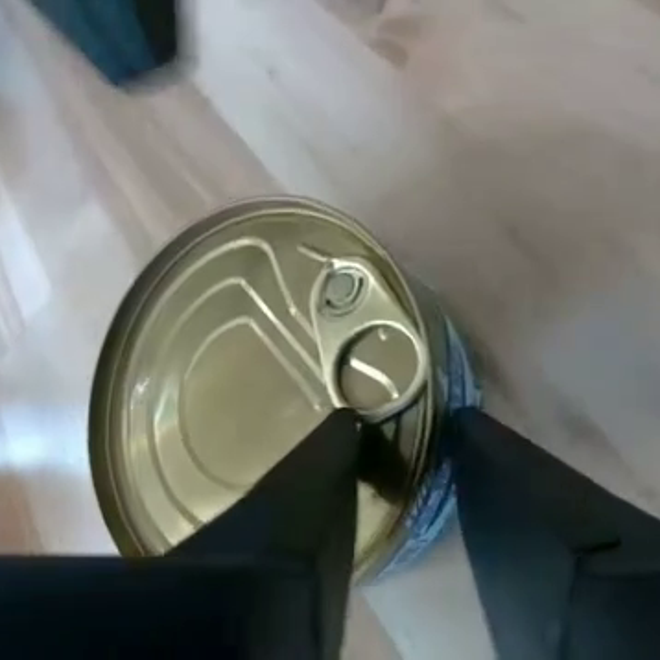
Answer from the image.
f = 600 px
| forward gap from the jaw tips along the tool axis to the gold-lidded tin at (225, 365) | 17 mm |
